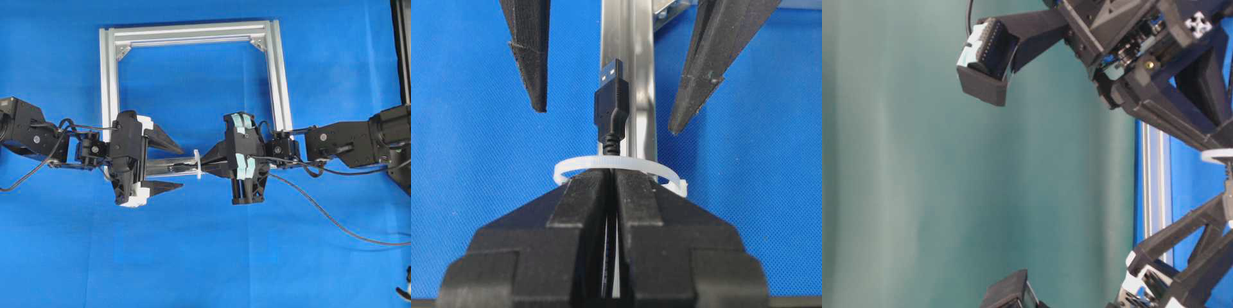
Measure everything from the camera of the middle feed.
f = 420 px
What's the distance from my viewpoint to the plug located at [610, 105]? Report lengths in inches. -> Depth: 5.9 in.
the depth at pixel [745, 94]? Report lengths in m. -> 0.250 m, roughly.
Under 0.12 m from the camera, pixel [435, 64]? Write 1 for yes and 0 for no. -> 0
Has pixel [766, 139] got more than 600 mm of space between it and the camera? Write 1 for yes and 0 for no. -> 0
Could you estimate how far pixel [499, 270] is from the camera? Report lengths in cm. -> Roughly 8.0 cm from the viewpoint.
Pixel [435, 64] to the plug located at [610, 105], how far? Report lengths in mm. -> They're about 158 mm apart.
